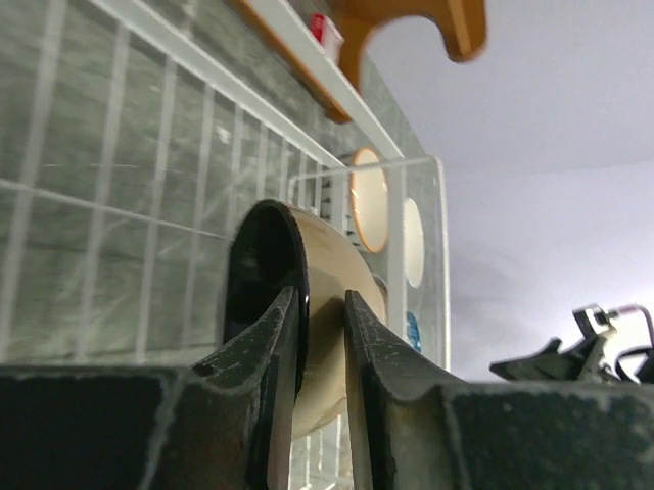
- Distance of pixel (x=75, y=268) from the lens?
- 19.2 cm
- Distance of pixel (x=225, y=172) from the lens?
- 29.6 cm
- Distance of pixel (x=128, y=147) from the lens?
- 22.2 cm
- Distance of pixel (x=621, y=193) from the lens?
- 88.1 cm
